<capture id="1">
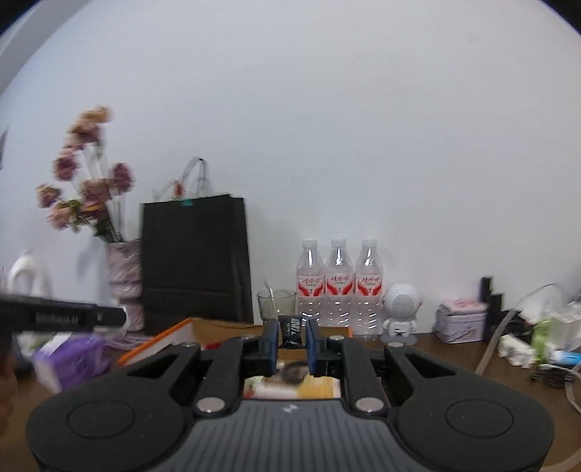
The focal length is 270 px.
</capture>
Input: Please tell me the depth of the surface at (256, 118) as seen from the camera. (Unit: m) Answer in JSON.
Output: {"estimate_m": 0.574}
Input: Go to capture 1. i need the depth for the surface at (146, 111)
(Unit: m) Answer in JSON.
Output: {"estimate_m": 0.626}
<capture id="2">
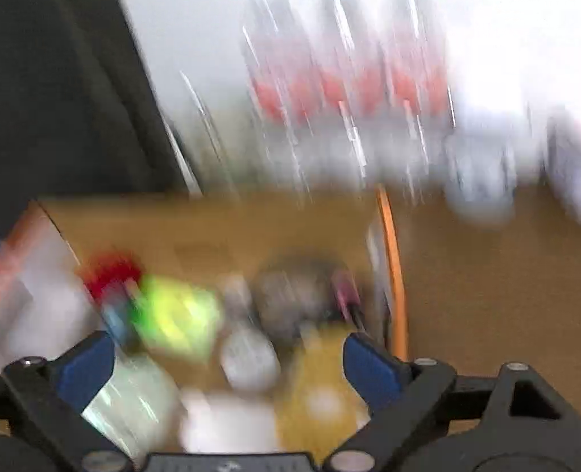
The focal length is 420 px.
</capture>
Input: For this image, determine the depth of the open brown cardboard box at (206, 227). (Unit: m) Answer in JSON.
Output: {"estimate_m": 0.359}
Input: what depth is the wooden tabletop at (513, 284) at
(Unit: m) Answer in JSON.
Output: {"estimate_m": 0.330}
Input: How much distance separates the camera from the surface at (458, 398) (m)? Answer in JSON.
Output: {"estimate_m": 0.085}
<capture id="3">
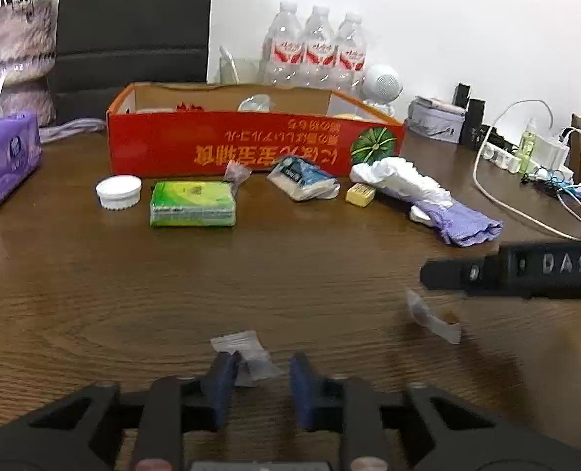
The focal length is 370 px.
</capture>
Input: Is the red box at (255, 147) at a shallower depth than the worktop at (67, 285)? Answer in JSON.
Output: {"estimate": false}
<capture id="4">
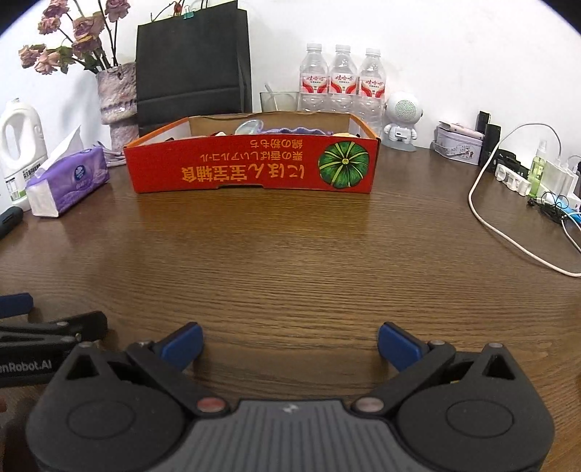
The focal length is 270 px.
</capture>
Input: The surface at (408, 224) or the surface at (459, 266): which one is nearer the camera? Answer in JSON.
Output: {"estimate": "surface at (459, 266)"}
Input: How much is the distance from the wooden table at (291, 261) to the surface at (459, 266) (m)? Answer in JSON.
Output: {"estimate_m": 0.147}
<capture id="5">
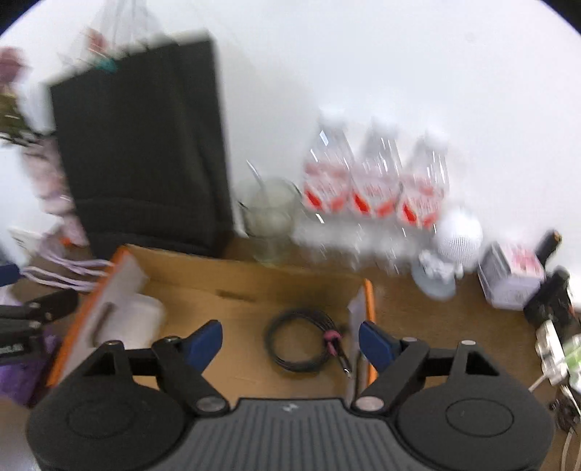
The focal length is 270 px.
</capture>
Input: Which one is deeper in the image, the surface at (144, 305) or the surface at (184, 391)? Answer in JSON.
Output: {"estimate": "surface at (144, 305)"}
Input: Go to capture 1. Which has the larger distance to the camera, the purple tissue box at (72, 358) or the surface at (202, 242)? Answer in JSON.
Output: {"estimate": "surface at (202, 242)"}
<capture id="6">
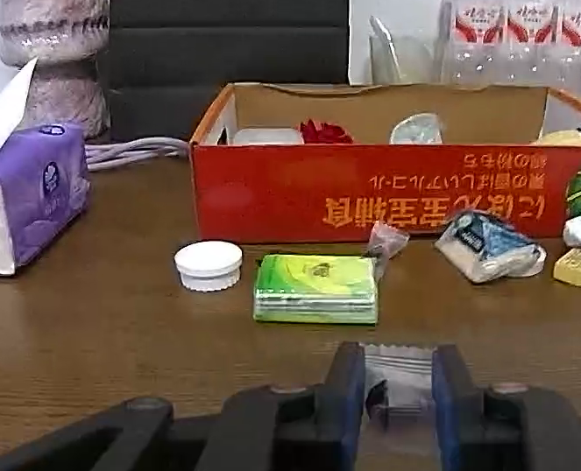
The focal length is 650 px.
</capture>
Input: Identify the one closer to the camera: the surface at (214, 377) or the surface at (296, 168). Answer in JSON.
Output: {"estimate": "surface at (214, 377)"}
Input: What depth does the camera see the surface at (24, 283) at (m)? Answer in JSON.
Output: {"estimate_m": 0.392}
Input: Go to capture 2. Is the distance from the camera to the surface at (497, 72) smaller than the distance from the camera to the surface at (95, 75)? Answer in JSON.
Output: {"estimate": false}
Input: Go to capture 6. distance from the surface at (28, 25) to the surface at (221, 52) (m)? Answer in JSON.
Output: {"estimate_m": 0.215}
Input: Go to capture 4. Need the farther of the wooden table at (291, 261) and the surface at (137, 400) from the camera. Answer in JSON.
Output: {"estimate": "wooden table at (291, 261)"}
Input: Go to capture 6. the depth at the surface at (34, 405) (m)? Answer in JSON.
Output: {"estimate_m": 0.281}
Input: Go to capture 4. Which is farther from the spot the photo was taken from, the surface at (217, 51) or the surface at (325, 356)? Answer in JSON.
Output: {"estimate": "surface at (217, 51)"}
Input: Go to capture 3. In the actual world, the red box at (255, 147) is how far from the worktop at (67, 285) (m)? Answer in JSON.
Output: {"estimate_m": 0.224}
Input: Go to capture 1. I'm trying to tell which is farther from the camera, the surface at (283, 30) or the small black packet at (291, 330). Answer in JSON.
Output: {"estimate": "surface at (283, 30)"}
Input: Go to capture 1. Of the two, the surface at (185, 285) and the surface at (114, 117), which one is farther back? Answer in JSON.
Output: {"estimate": "surface at (114, 117)"}
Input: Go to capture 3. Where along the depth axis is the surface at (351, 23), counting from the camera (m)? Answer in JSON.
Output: {"estimate_m": 0.601}
